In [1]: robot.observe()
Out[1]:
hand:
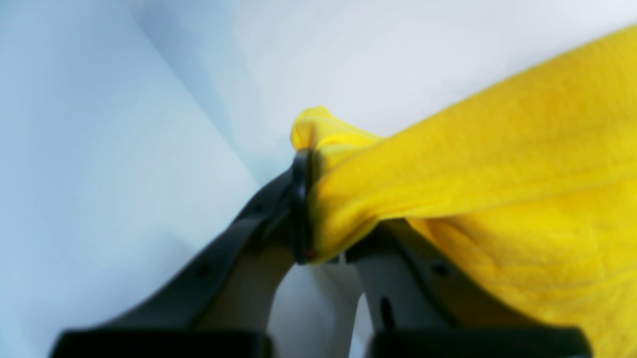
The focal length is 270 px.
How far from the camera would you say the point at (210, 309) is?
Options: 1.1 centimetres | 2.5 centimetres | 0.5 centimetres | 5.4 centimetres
5.4 centimetres
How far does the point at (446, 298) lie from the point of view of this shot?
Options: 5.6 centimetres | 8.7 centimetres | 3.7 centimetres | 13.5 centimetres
5.6 centimetres
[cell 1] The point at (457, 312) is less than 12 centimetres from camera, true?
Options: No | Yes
Yes
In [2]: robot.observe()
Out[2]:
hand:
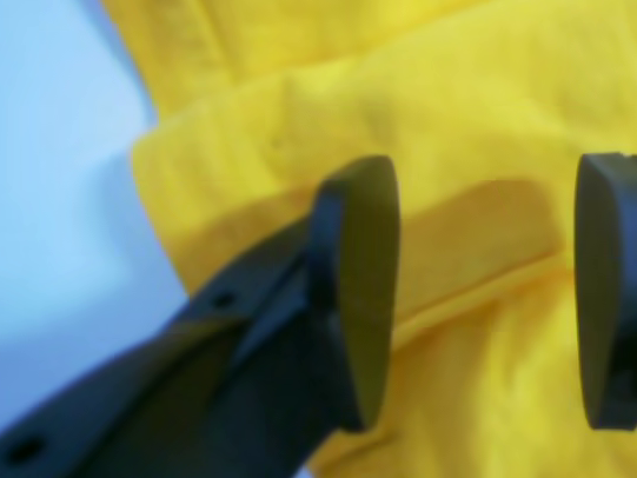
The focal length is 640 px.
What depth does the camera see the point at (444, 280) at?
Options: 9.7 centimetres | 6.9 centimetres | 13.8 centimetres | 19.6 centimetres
13.8 centimetres
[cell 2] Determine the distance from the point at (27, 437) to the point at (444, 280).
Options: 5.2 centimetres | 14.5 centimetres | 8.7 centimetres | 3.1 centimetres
8.7 centimetres
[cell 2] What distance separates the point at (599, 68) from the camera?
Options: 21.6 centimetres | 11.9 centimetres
11.9 centimetres
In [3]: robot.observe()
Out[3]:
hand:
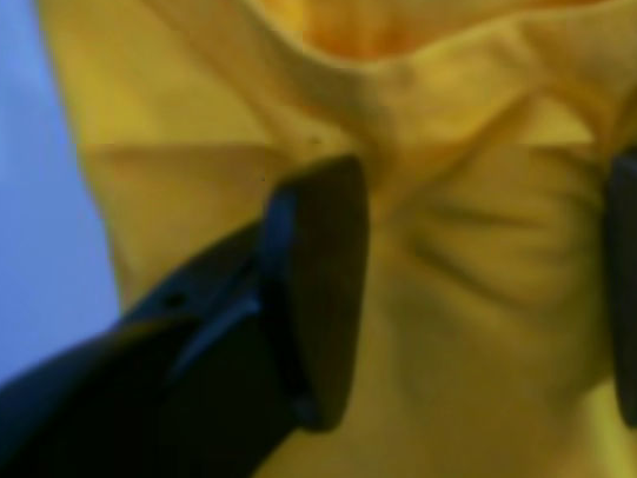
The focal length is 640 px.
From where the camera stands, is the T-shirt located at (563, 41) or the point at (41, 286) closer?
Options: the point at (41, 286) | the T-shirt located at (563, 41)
the T-shirt located at (563, 41)
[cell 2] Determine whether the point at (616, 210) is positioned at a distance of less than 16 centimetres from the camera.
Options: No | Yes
Yes
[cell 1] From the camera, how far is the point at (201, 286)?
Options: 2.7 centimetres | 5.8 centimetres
5.8 centimetres
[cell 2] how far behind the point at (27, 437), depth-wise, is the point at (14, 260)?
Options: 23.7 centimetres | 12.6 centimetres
12.6 centimetres
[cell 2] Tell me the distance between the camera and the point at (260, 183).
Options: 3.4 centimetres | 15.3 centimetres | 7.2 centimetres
15.3 centimetres
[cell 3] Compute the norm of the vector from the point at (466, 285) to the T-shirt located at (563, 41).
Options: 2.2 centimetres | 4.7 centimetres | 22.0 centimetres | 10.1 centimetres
4.7 centimetres
